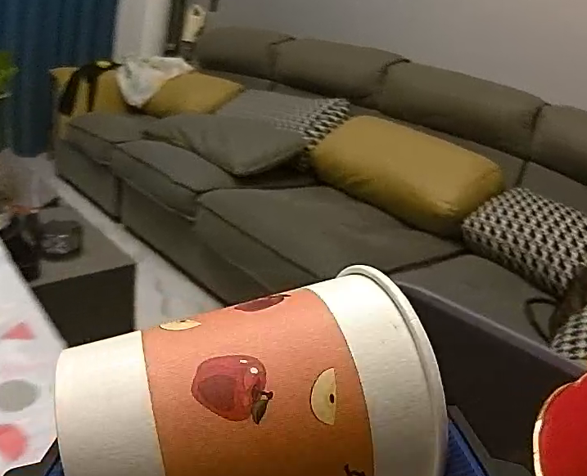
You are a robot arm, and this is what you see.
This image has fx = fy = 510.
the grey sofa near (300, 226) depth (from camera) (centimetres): 134.3
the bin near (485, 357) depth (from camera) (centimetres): 31.7
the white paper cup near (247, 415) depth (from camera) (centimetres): 9.0
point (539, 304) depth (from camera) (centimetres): 112.1
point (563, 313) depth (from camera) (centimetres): 97.4
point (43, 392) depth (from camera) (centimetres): 27.5
